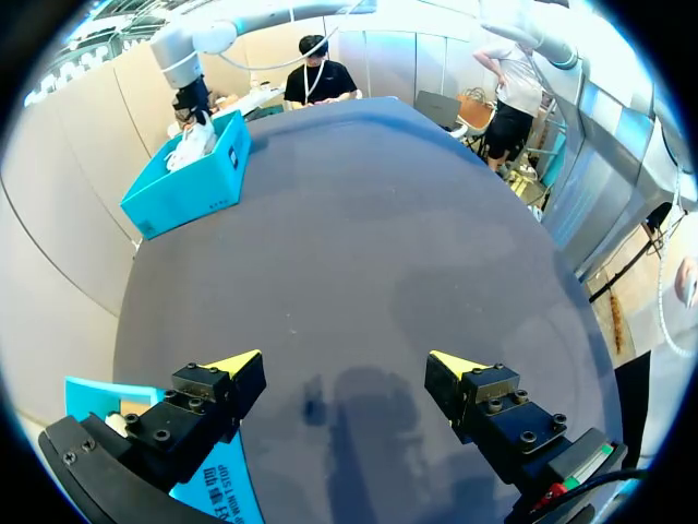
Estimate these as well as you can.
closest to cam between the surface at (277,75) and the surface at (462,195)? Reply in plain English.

Comparing the surface at (277,75) and the surface at (462,195), the smaller distance from the camera belongs to the surface at (462,195).

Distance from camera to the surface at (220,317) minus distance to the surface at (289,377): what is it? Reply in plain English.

Relative to the surface at (289,377), the surface at (220,317) is further back by 2.1 inches.

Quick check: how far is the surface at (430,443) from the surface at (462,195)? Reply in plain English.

In the real scene, the surface at (430,443) and the surface at (462,195) are separated by 17.7 inches, point to point.

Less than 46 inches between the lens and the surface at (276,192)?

Yes

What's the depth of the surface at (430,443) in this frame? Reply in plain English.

From the viewpoint of this photo, the surface at (430,443) is 7.9 inches away.

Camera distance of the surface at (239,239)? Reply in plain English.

The range from the camera to the surface at (239,239) is 15.9 inches.

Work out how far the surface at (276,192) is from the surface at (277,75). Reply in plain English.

The vector from the surface at (276,192) to the surface at (277,75) has a length of 78.6 inches.

